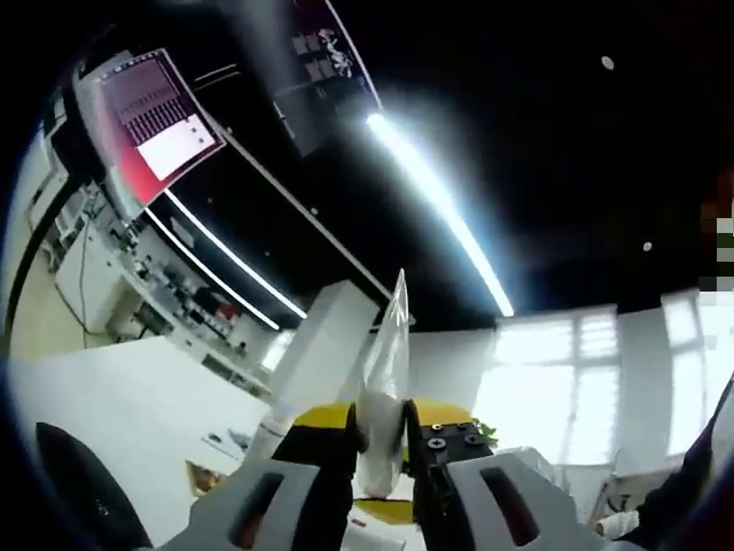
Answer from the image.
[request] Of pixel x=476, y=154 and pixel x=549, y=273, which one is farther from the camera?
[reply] pixel x=549, y=273
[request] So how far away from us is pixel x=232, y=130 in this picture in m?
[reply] 2.03
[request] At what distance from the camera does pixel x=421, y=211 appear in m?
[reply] 2.27
